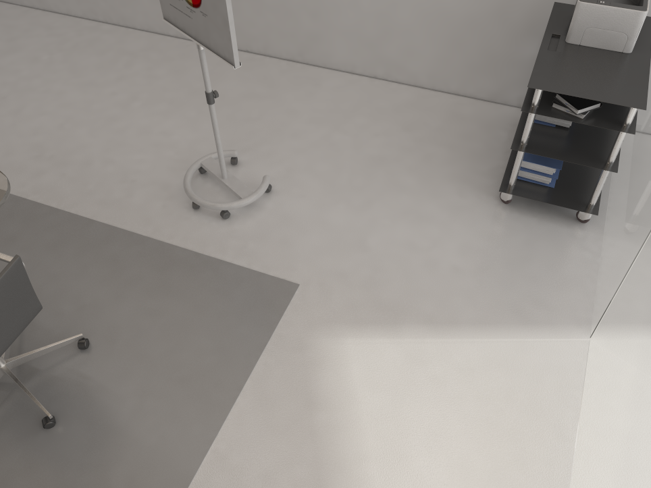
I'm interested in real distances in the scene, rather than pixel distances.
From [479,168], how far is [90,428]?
2.77 metres

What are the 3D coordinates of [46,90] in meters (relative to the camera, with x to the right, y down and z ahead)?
(-2.17, -1.19, 4.64)

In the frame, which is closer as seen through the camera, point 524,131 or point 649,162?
point 649,162

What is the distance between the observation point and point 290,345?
3.04 metres

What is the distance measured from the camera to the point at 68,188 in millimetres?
3871

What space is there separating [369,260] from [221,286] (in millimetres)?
842

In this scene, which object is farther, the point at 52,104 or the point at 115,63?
the point at 115,63

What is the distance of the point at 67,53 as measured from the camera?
5005mm

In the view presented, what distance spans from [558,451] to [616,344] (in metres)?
0.56

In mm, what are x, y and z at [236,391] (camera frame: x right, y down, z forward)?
(-427, 711, 2869)

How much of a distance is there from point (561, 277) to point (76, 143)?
3294 mm

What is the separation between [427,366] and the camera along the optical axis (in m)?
2.95

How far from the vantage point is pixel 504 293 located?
3.25m

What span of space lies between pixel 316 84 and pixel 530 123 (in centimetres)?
191

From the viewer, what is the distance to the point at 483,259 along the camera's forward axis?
342cm

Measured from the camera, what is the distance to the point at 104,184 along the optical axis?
3.90 meters

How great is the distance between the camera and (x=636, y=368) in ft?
6.87

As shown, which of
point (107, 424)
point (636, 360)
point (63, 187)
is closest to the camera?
point (636, 360)

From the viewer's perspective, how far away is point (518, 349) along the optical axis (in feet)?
9.89

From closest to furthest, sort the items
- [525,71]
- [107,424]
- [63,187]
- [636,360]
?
[636,360], [107,424], [63,187], [525,71]

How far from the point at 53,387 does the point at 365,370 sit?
60.1 inches

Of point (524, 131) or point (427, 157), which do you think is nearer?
point (524, 131)

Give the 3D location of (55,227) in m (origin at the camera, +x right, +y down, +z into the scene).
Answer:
(-1.65, -0.10, 3.63)
